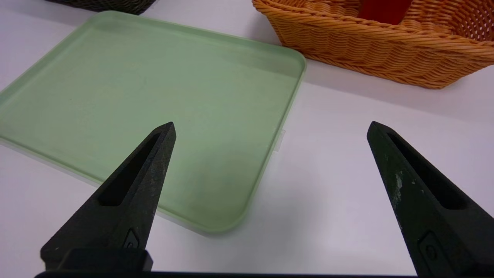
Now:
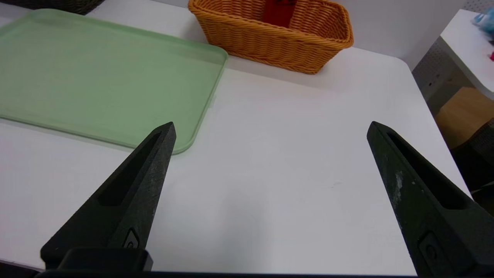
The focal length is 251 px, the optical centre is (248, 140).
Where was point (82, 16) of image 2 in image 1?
[137, 16]
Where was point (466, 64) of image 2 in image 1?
out of view
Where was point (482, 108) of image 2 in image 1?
out of view
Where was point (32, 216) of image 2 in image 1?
out of view
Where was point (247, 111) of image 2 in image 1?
[328, 157]
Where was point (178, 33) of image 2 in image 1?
[243, 30]
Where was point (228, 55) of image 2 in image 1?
[307, 61]
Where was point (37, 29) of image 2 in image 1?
[95, 37]
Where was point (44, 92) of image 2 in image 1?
[90, 124]
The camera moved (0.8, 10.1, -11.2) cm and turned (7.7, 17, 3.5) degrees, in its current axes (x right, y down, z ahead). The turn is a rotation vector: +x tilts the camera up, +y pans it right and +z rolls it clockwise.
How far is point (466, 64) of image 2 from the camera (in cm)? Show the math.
Same point in image 1: out of view, so can't triangulate
Estimated depth: about 63.2 cm
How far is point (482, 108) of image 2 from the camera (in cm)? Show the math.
Same point in image 1: out of view, so can't triangulate
Estimated depth: about 189.8 cm
